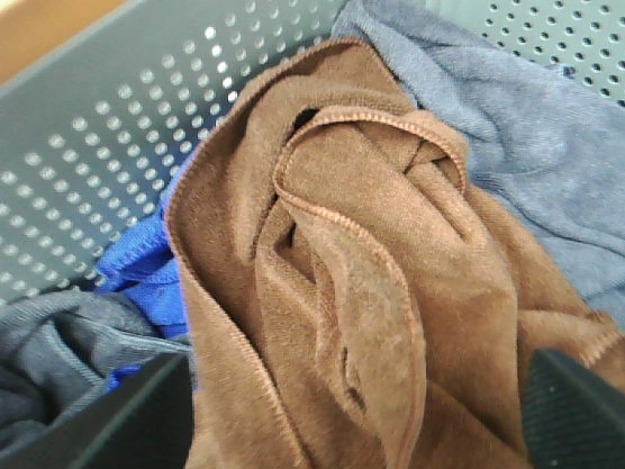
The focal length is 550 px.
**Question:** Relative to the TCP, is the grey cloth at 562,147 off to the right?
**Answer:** Yes.

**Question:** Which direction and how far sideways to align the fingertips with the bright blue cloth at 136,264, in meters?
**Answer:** It comes to 0.105 m left.

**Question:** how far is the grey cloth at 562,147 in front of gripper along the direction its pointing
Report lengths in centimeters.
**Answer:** The grey cloth at 562,147 is 18.2 cm ahead.

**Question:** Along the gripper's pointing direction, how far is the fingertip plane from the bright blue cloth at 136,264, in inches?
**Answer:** That'd be 5.9 in.

